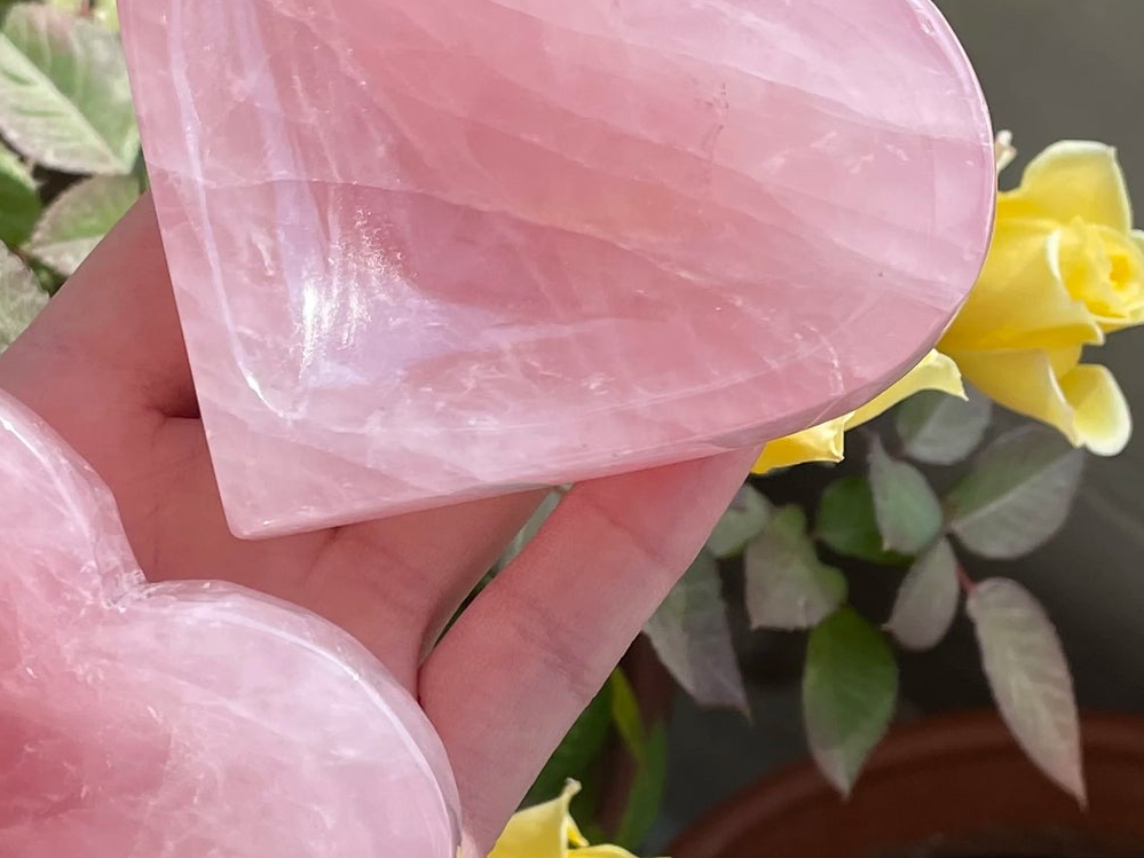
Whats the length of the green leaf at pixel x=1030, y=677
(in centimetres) Probably 3.8cm.
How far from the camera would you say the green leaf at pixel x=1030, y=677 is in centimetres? I'd say 37.1cm.
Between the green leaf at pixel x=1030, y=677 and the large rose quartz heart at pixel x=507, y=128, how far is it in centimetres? roughly 12.8cm
